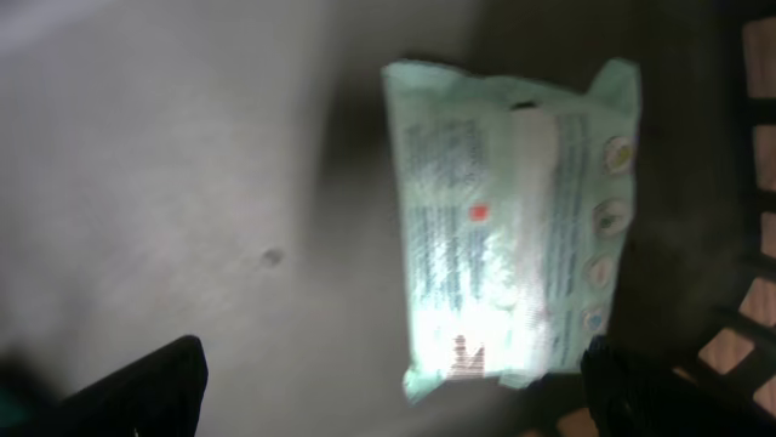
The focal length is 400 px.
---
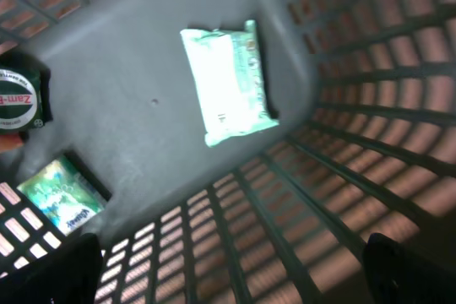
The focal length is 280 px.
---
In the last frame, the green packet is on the left.
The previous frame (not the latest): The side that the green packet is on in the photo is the right.
